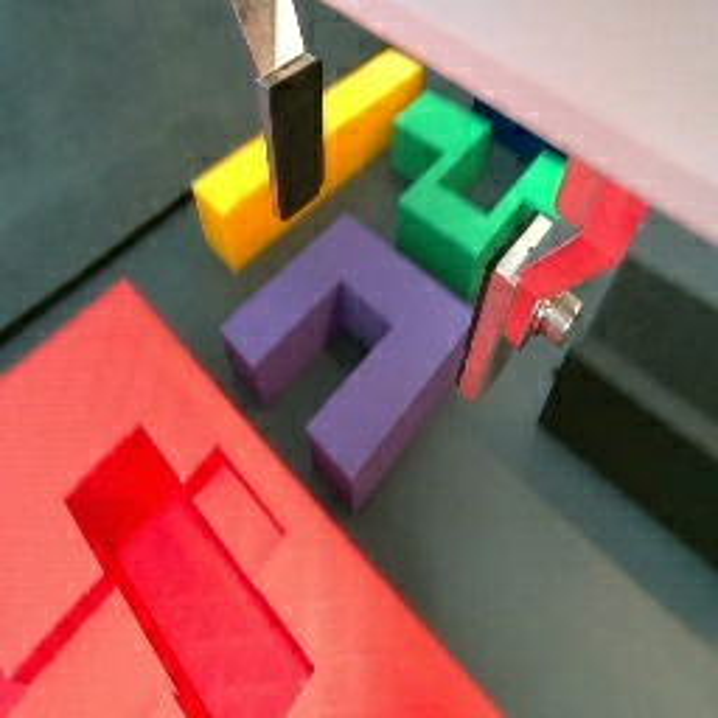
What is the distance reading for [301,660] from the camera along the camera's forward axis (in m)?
0.171

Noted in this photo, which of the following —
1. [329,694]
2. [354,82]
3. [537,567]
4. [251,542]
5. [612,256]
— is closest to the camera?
[612,256]

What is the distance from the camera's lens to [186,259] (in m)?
0.309

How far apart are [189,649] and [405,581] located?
96 millimetres

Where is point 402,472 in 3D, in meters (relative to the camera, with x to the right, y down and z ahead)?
(0.027, 0.043, 0.228)

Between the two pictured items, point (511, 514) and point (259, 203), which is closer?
point (511, 514)

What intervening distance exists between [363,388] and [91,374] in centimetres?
12.4

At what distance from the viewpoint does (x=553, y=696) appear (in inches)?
7.03

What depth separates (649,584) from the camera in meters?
0.198

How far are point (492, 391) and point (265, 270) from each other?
0.160 metres

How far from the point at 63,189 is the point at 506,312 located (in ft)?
0.988

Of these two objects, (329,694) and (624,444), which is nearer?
(329,694)

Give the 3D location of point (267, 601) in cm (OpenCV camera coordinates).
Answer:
(-2.8, 6.1, 14.8)

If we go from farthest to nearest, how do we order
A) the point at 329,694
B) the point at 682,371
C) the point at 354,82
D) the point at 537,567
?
the point at 354,82, the point at 682,371, the point at 537,567, the point at 329,694

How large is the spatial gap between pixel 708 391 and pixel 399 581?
7.08 inches

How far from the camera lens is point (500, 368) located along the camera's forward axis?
0.131 metres

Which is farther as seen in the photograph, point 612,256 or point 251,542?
point 251,542

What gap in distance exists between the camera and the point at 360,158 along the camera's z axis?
34.8 cm

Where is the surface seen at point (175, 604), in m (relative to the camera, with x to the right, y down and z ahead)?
(-0.077, 0.080, 0.191)

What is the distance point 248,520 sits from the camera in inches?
6.73

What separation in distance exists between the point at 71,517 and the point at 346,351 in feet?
0.500

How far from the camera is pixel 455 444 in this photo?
235 mm

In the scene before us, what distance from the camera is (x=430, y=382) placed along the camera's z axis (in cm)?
22.3
